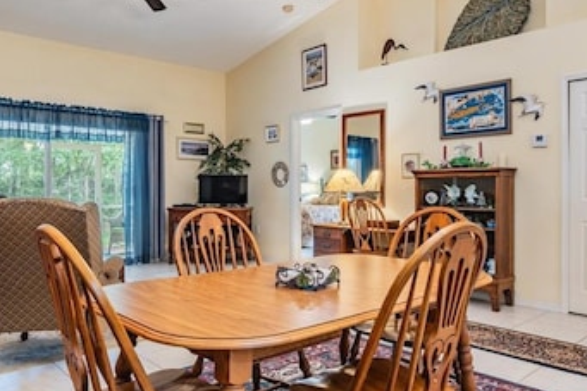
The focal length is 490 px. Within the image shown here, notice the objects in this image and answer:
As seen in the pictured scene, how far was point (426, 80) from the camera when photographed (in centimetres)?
503

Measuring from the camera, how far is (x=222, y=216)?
2.85 metres

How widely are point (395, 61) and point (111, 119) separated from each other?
3.72 meters

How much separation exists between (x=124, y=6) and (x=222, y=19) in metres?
1.15

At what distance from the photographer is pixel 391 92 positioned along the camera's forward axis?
536 cm

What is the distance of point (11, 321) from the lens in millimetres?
2766

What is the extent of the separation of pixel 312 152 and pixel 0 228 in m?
5.93

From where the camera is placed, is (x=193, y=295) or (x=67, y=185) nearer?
(x=193, y=295)

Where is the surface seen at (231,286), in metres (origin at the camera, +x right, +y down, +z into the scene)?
(-0.24, 0.35, 1.88)

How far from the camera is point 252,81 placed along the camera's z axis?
7206mm

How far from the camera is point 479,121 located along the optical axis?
461 cm

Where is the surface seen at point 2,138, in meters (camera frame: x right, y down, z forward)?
(-3.45, -0.67, 5.80)

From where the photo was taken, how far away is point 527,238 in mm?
4366

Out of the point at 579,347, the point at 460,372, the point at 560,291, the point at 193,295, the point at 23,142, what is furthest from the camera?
the point at 23,142

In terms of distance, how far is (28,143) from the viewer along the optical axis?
6007 mm

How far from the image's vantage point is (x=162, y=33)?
616 centimetres

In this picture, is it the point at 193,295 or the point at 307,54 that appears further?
the point at 307,54

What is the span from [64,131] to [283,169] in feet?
9.28

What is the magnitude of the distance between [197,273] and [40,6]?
431 cm

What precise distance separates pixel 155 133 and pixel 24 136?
1638 millimetres

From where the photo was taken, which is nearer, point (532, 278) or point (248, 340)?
point (248, 340)

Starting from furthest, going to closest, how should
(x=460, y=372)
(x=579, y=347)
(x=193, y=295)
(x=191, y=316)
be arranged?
(x=579, y=347) → (x=460, y=372) → (x=193, y=295) → (x=191, y=316)

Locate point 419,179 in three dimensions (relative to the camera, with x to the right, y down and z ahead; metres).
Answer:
(1.23, -0.15, 4.83)
